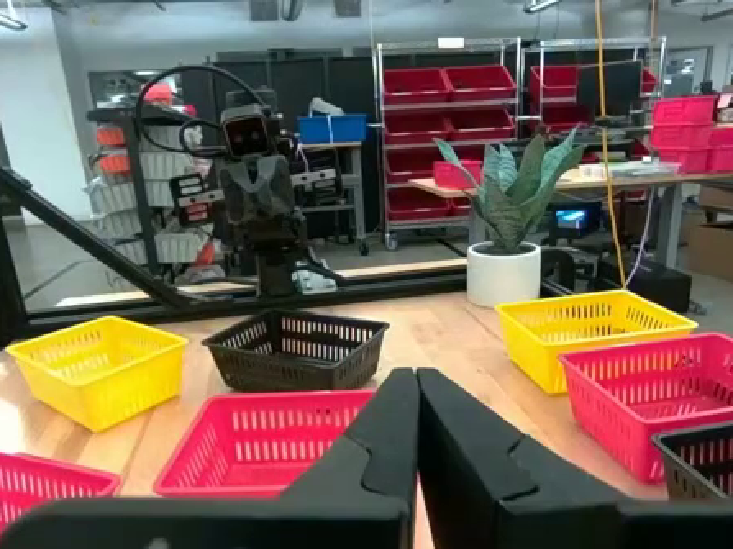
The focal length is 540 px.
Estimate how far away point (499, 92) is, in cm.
421.5
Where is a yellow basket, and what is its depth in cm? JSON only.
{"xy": [94, 353], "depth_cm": 57.6}
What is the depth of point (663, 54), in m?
4.764
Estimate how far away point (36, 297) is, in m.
3.539
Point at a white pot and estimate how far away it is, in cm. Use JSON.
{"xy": [502, 276], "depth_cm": 68.9}
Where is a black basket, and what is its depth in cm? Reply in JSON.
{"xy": [295, 366], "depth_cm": 46.4}
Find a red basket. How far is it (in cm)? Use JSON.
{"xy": [660, 385], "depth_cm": 44.7}
